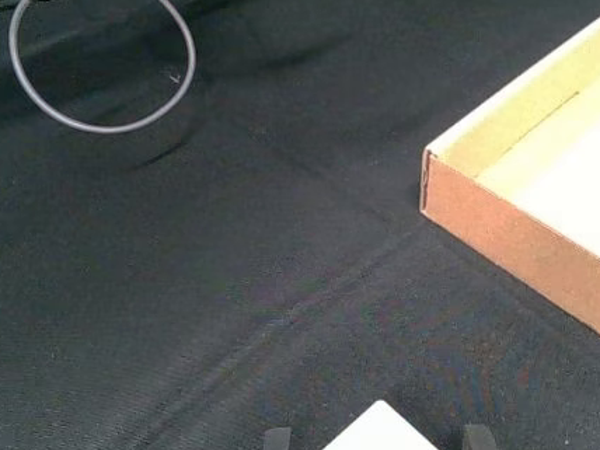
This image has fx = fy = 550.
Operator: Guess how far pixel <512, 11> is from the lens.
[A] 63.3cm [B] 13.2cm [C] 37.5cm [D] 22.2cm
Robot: [C]
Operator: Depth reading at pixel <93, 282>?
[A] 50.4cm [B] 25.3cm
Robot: [B]
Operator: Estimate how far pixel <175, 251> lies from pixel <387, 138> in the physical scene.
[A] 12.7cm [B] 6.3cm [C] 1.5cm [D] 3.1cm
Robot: [A]
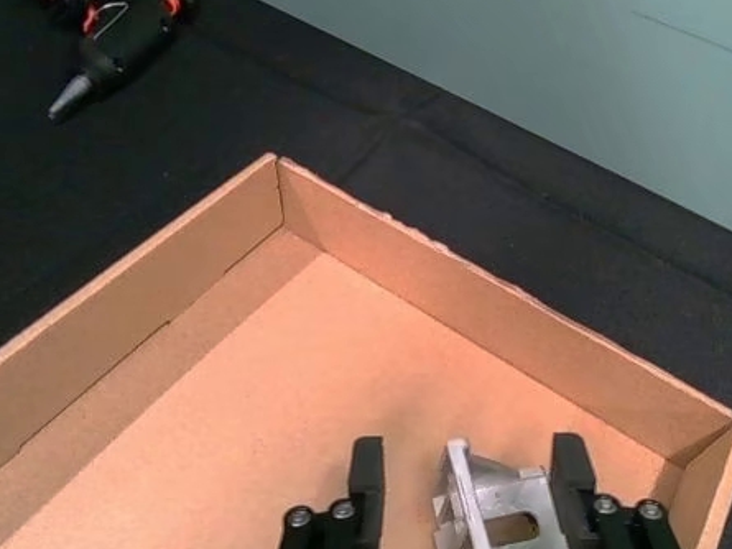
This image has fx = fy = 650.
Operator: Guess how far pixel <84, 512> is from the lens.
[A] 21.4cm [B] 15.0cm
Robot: [A]
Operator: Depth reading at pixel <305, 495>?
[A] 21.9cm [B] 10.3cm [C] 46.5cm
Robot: [A]
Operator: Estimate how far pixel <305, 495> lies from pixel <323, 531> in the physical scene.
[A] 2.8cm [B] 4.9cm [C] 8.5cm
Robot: [C]
